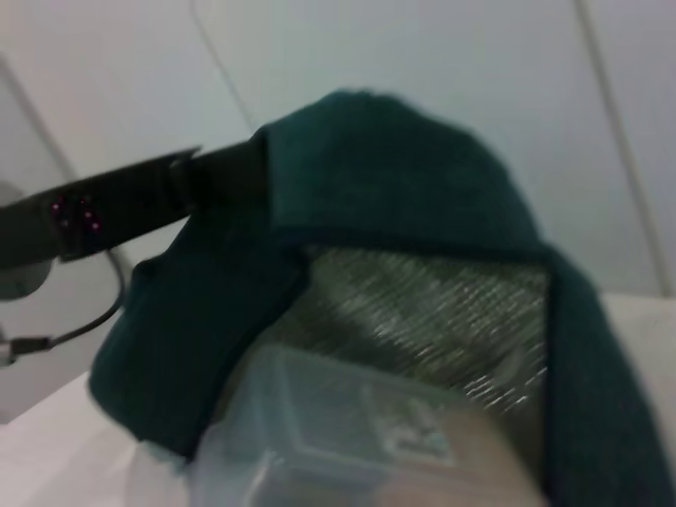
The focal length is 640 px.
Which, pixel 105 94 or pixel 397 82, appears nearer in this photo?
pixel 397 82

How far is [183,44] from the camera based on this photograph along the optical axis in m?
0.592

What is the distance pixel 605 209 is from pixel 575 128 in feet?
0.169

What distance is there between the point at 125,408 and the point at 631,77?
0.275m

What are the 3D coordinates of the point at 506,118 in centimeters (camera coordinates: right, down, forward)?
(9.7, -8.1, 38.5)

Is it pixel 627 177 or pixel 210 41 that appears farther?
pixel 210 41

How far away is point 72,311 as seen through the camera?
42.52 inches

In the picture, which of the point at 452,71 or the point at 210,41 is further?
the point at 210,41

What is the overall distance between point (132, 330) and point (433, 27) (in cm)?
25.4

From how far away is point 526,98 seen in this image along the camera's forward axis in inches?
14.46

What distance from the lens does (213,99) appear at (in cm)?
60.8

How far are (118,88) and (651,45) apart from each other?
595 mm

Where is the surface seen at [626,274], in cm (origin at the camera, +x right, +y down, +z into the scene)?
(16.7, 1.1, 38.2)

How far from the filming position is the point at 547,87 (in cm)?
35.3

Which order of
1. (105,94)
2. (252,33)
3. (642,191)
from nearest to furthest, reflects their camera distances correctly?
(642,191), (252,33), (105,94)

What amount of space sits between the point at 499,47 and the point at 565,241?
0.127 metres

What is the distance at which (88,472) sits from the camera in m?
0.511

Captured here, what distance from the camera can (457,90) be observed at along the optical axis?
39.9 centimetres

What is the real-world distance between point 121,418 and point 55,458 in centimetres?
36.4

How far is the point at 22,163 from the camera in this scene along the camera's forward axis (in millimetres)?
976

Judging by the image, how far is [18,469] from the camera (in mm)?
571

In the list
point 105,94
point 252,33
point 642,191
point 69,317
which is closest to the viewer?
point 642,191

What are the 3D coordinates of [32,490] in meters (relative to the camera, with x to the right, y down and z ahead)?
(-0.252, 0.191, 0.521)
